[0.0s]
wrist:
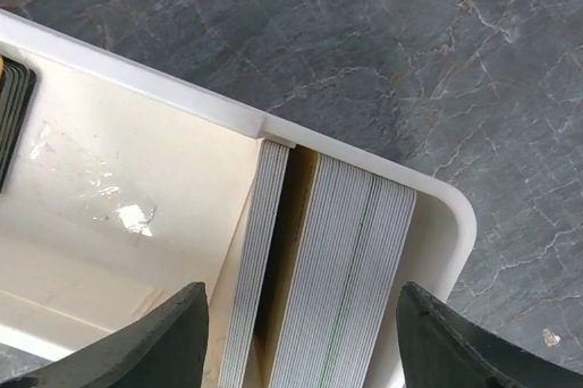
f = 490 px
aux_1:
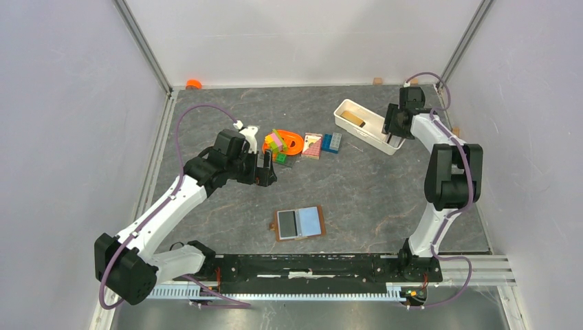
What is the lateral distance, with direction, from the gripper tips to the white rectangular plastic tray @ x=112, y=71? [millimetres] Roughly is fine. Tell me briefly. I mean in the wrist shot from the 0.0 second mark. For the white rectangular plastic tray @ x=112, y=71: 51 millimeters left.
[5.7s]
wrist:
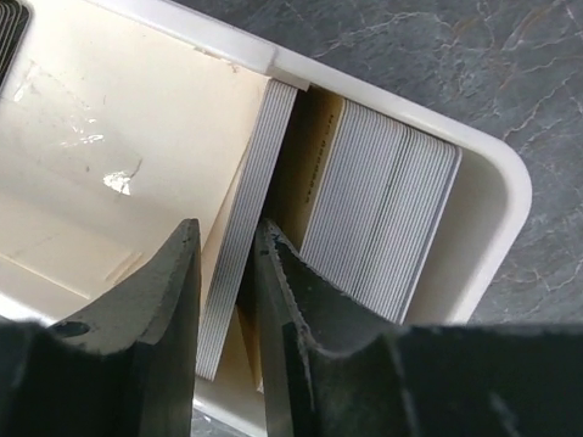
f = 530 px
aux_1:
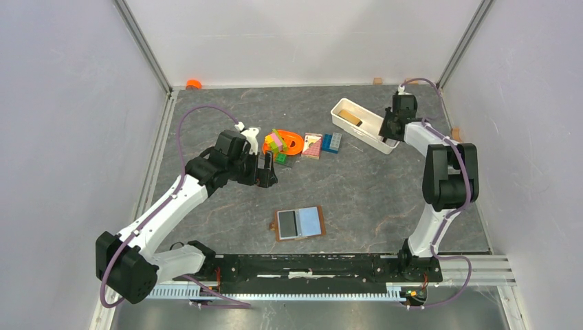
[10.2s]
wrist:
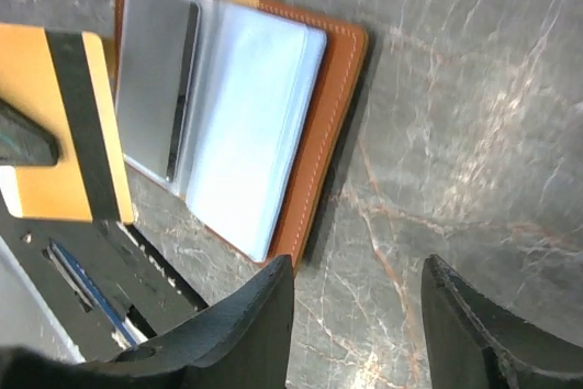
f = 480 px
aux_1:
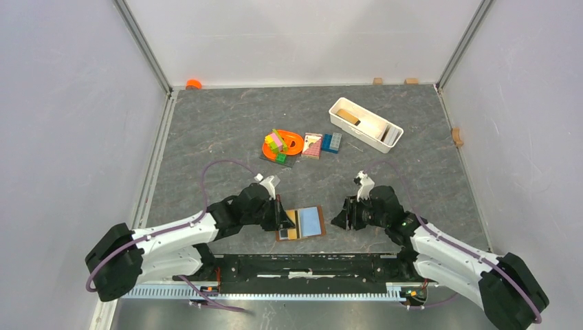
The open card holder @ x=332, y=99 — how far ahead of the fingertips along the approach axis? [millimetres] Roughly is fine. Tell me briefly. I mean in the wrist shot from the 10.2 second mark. Estimated 59 millimeters.
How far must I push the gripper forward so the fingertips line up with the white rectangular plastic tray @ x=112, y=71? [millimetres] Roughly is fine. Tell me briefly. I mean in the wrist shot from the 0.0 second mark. About 38 millimeters.
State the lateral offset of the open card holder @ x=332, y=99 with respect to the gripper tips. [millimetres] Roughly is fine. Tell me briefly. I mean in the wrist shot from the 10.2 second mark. About 9 millimeters left.
